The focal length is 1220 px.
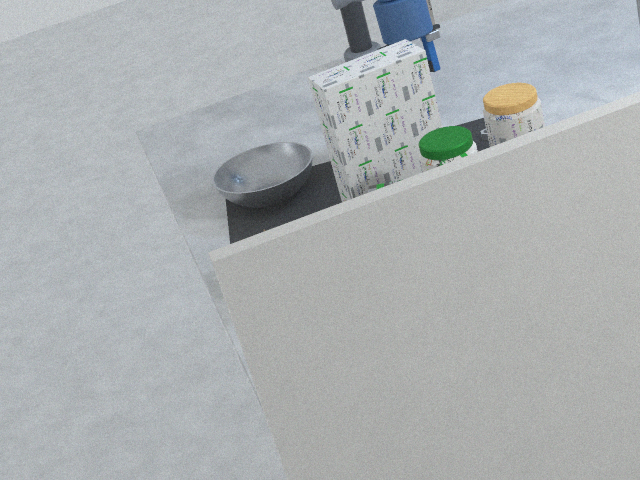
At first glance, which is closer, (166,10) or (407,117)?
(407,117)

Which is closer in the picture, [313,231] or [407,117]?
[313,231]

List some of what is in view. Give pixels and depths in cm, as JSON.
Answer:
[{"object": "box", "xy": [376, 116], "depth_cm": 166.8}]

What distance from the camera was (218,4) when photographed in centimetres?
563.4

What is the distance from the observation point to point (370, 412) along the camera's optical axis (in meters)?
1.197

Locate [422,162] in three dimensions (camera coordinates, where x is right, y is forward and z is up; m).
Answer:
(0.132, 1.576, 0.100)

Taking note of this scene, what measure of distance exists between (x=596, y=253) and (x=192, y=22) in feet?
14.756

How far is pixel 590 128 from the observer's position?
1.134 m

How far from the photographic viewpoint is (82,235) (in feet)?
12.756

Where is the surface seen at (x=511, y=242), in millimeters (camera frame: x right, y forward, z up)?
(182, 1161, -2)

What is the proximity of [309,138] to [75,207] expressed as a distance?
7.264 ft

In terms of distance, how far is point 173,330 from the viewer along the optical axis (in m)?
3.248

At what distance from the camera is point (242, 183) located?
75.02 inches

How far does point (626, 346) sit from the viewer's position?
125.5 cm

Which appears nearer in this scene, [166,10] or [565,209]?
[565,209]

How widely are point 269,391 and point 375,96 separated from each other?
24.34 inches

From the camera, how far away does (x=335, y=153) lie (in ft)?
5.572

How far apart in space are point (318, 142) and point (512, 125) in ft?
1.372
